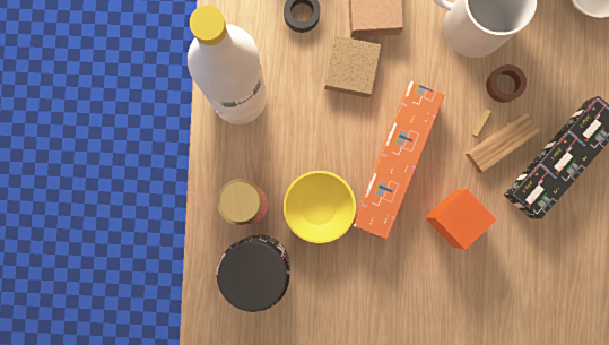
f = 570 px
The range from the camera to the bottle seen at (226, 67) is 56.0 cm.
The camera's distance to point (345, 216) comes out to 76.1 cm.
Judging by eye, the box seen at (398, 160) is 74.6 cm from the camera.
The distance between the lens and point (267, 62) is 79.2 cm.
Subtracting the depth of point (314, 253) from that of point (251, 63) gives -18.5 cm.
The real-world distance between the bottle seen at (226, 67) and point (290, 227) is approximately 26.0 cm.
